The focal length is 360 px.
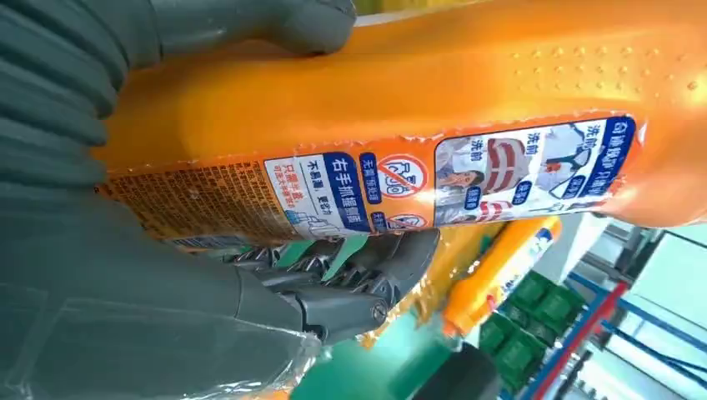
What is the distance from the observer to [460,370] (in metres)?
0.78

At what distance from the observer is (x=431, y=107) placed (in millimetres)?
93

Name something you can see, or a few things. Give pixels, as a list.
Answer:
- bottle label [374, 183]

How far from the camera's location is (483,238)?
622 millimetres

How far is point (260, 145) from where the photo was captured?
10.1 cm

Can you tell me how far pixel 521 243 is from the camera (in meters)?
0.62

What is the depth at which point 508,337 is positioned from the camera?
2.56 m

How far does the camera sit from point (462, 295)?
1.917ft

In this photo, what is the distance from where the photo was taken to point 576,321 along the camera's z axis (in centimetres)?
260.7
